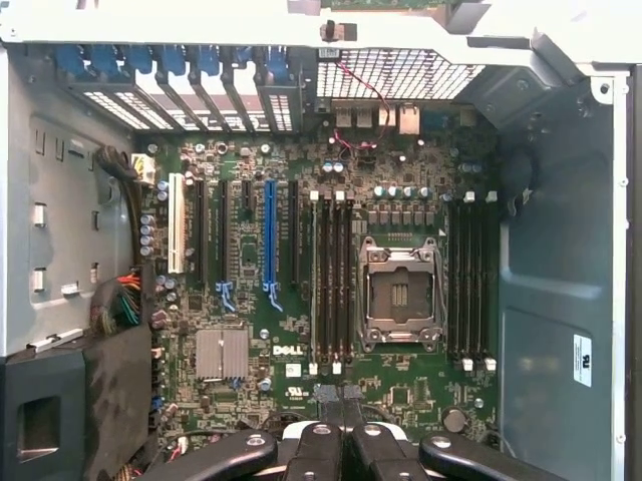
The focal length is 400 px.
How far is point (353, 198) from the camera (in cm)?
33.7
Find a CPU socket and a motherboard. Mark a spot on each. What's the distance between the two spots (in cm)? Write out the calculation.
CPU socket: pixel (397, 276), depth ≈ 35.3 cm
Motherboard: pixel (304, 253), depth ≈ 35.4 cm
Gap in the image plane ≈ 8.6 cm
Depth gap = 35.4 − 35.3 = 0.1 cm
Straight-line distance = √(gap in the image plane² + depth gap²) = √(8.6² + 0.1²) = 8.6 cm
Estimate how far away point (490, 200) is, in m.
0.34
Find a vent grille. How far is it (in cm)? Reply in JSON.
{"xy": [404, 74], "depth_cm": 27.4}
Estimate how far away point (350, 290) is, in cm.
35.3
